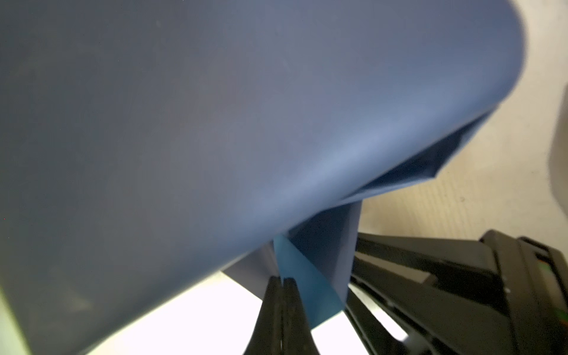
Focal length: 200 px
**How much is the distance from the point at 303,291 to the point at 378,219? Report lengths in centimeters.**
7.5

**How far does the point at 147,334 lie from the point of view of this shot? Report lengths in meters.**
0.130

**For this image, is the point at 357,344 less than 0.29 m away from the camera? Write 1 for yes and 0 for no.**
1

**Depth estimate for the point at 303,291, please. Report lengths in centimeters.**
9.1

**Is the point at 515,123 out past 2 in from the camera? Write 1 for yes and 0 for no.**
1

